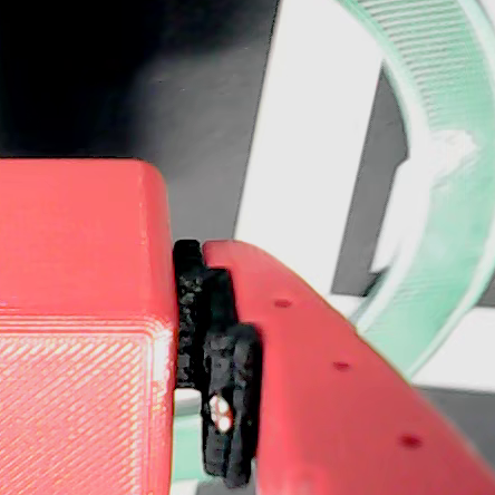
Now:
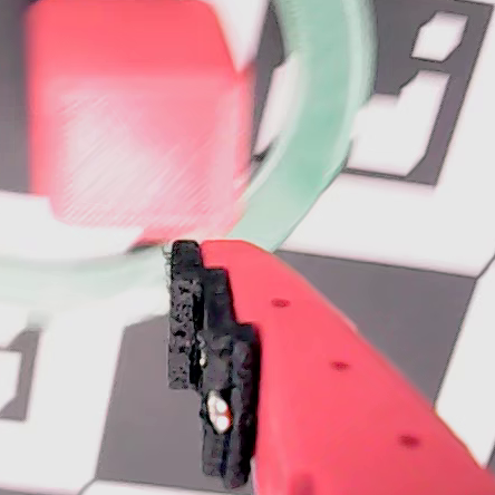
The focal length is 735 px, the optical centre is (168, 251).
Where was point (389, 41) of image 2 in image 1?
out of view
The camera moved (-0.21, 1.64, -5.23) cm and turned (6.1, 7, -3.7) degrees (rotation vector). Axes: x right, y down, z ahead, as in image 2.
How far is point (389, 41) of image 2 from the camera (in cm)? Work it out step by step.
In image 1: out of view, so can't triangulate
Depth by eye: about 11.8 cm
